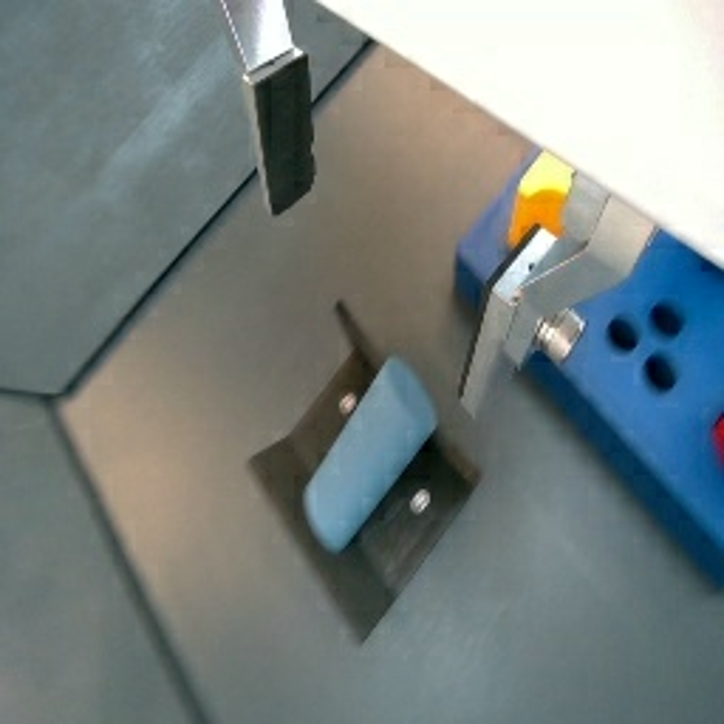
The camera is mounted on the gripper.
For this image, determine the depth of the surface at <326, 114>. 41.5 centimeters.
Which of the surface at <705, 564> or the surface at <38, 417> is the shorter distance from the camera? The surface at <705, 564>.
Give me the range from the camera to the surface at <417, 301>. 35.7 centimeters.
From where the camera stands, is the surface at <323, 547> or the surface at <134, 287> closer? The surface at <323, 547>.
Need depth of the surface at <448, 219> from the camera. 36.8 centimeters.
